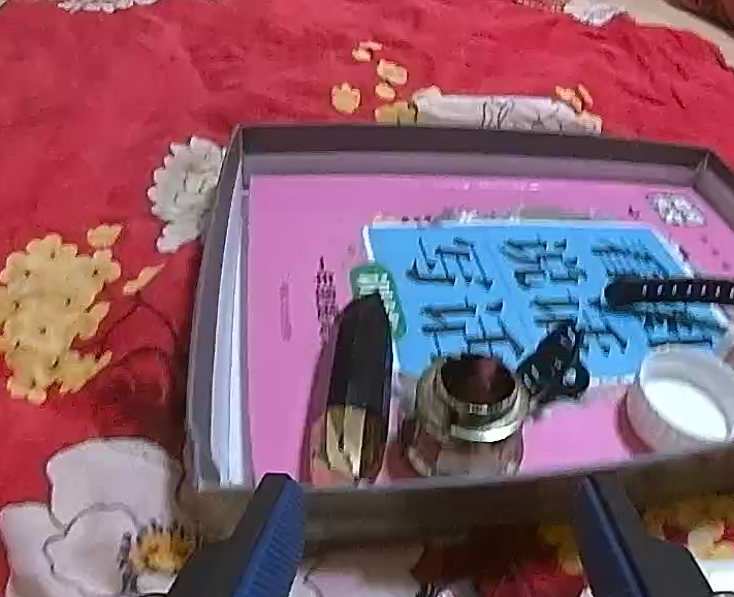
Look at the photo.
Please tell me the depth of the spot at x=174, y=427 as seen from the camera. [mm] I'd estimate 213 mm.
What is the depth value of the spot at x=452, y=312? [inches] It's about 10.6 in away.
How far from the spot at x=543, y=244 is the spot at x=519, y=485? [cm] Just about 16.7 cm.
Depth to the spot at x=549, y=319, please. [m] I'd say 0.269 m.
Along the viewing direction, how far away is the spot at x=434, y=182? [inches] 13.9 in, roughly.
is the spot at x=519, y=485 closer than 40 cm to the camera Yes.
